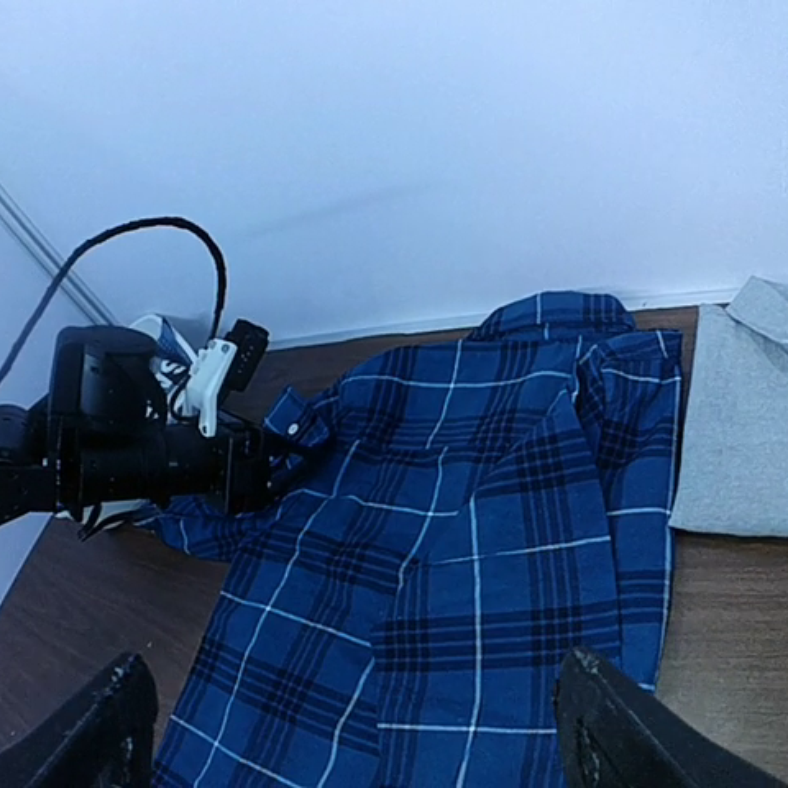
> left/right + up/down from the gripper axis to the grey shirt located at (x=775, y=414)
Right by 29.7cm, down by 5.2cm
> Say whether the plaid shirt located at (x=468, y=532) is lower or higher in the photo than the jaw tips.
Higher
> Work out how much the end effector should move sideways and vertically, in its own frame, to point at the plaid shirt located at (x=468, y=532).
Right by 8.4cm, down by 16.0cm
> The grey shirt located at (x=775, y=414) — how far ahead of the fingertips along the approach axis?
Roughly 21.7cm
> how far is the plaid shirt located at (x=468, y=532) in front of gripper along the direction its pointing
Roughly 25.0cm
